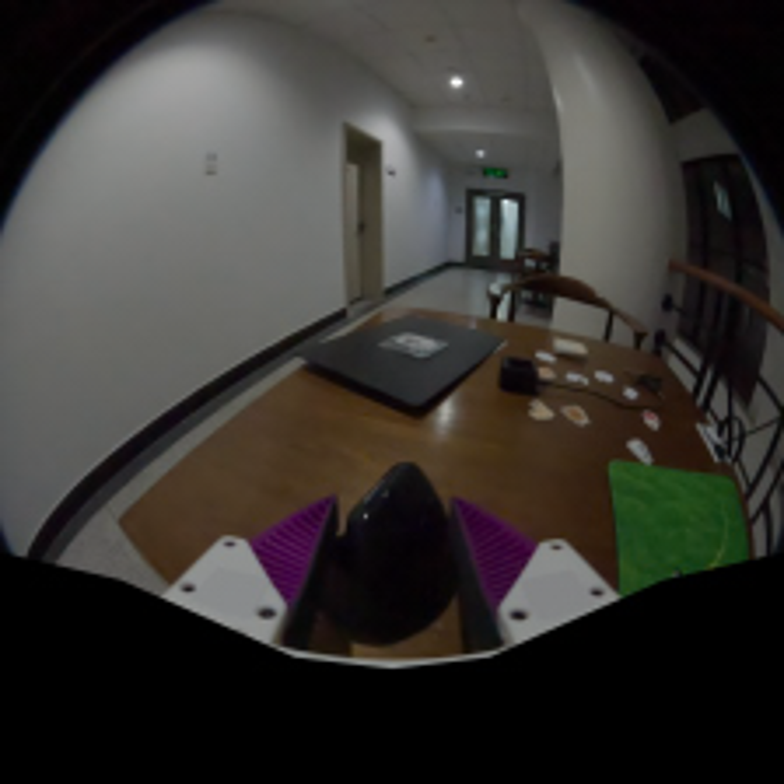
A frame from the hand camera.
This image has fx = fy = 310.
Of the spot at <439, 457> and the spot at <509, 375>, the spot at <509, 375> is higher.
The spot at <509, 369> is 2.8cm above the tabletop.
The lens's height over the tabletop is 19.3cm.
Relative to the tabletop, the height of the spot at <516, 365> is 2.8cm.
